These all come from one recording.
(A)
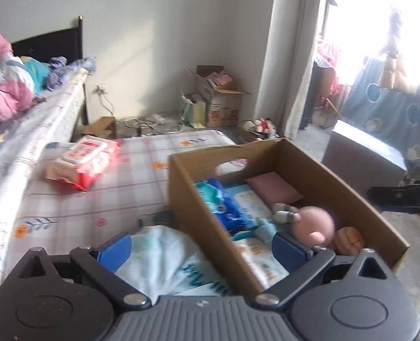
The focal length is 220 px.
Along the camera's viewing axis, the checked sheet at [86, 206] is 392 mm out.
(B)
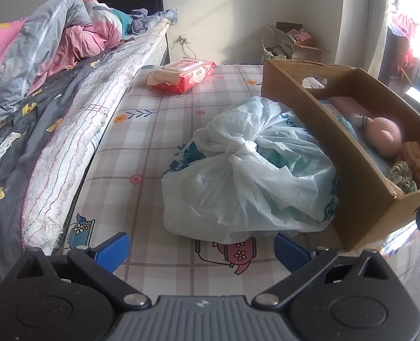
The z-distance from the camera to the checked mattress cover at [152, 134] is 414 mm.
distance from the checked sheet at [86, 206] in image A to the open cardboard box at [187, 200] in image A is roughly 229 mm
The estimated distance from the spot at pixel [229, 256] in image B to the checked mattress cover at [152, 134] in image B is 274 mm.
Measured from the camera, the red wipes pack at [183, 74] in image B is 509 mm away.
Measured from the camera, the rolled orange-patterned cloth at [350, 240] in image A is 317 mm away.
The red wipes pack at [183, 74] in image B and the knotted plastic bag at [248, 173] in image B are 390 mm apart.
